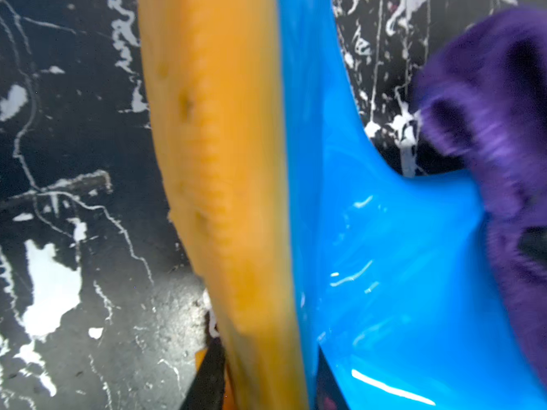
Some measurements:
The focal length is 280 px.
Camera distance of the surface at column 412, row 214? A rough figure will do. Around 0.13 m.
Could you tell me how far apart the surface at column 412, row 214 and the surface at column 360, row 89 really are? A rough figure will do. Roughly 0.06 m.
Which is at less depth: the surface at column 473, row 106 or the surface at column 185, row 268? Looks like the surface at column 473, row 106.
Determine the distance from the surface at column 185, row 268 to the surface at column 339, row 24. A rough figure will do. ~0.12 m
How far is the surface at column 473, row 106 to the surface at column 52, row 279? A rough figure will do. About 0.17 m, straight-line.
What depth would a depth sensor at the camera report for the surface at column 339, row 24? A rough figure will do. The depth is 0.11 m.
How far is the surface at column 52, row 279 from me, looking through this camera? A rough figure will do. 0.12 m, roughly.
